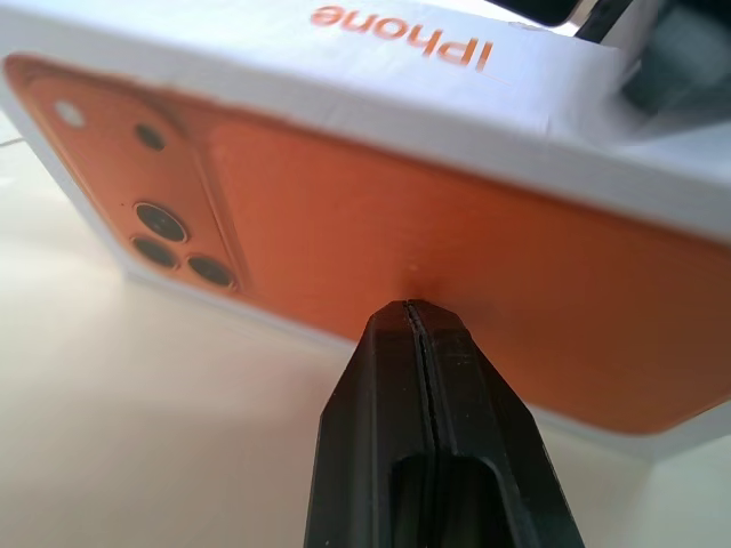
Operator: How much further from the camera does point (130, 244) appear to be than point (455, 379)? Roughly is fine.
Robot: 6 centimetres
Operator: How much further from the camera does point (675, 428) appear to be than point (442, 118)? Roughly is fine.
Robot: 4 centimetres
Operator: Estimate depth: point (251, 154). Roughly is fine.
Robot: 8 centimetres
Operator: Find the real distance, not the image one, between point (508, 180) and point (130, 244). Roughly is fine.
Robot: 10 centimetres
